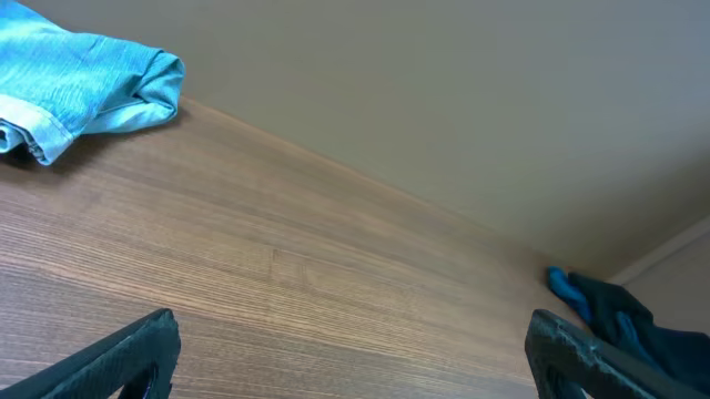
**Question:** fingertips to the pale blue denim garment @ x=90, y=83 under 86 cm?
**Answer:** yes

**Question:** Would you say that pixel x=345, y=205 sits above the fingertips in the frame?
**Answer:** yes

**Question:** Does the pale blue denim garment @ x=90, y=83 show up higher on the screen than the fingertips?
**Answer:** yes

